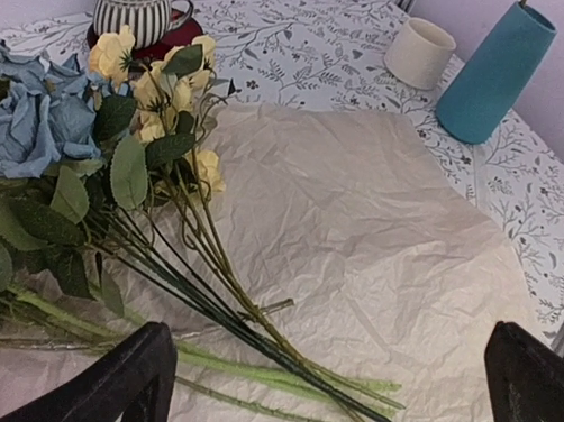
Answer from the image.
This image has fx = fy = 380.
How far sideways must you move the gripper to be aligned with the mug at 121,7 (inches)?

9.3 in to the left

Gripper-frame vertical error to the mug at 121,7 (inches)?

3.1 in up

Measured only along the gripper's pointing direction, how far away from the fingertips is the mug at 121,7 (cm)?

around 33.9 cm

